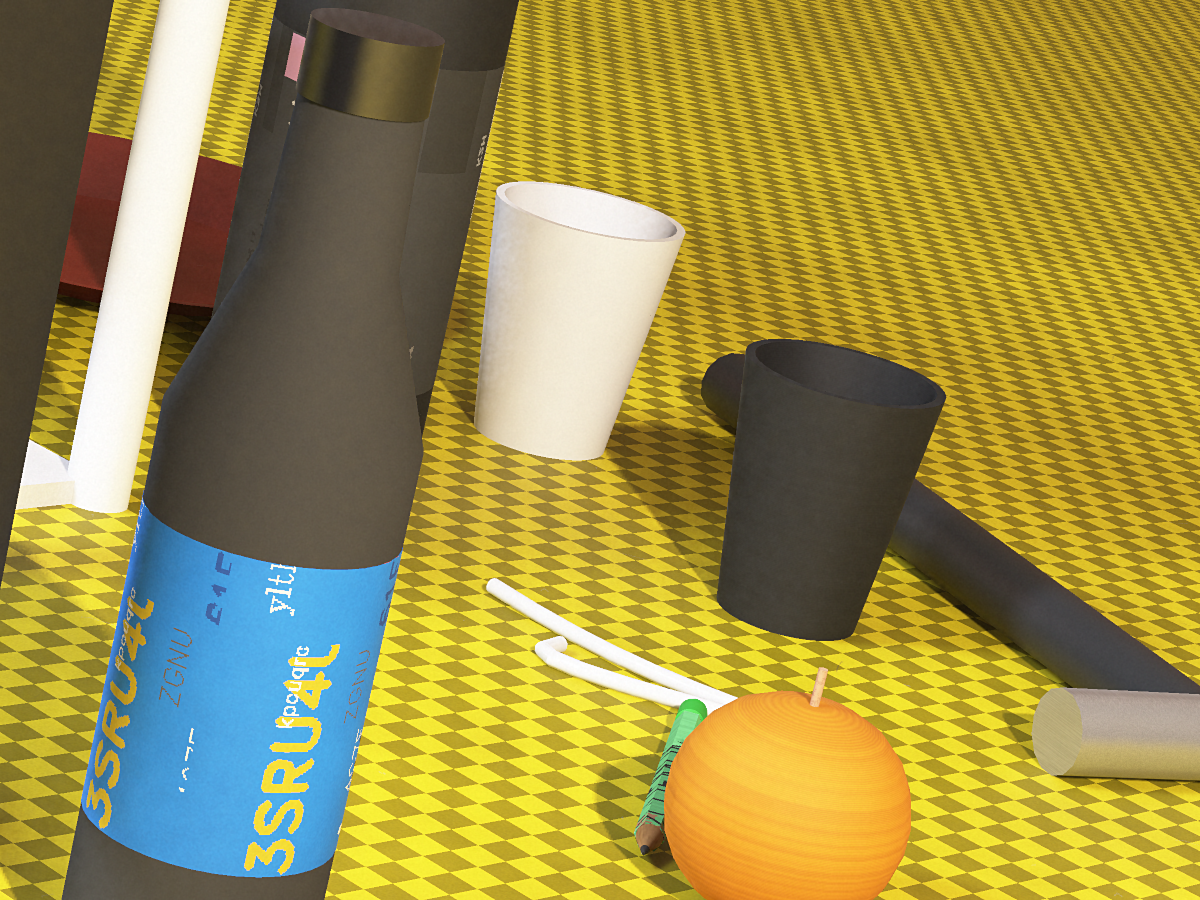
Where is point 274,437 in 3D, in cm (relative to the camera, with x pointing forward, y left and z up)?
(87.5, 7.1, 0.3)

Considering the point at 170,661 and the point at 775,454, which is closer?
the point at 170,661

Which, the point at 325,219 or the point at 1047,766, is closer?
the point at 325,219

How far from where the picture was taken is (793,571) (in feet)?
4.184

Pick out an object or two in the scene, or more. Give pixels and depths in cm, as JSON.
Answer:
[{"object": "cup", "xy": [567, 314], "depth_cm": 139.2}]

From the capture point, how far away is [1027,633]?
1.306 meters

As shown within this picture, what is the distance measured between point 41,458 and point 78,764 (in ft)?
0.748

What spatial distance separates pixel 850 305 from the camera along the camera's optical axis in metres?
1.735

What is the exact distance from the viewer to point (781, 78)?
7.240ft

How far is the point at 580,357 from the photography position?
1399 millimetres

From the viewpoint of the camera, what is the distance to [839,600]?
128.3cm

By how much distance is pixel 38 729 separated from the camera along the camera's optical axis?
106.8cm

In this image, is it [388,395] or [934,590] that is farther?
[934,590]

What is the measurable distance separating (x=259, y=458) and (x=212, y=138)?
90.5 centimetres

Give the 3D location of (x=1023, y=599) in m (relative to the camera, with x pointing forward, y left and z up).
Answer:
(1.312, -0.139, -0.049)

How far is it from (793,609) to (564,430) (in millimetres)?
161

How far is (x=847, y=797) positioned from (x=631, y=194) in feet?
2.791

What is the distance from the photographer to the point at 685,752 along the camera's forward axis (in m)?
1.042
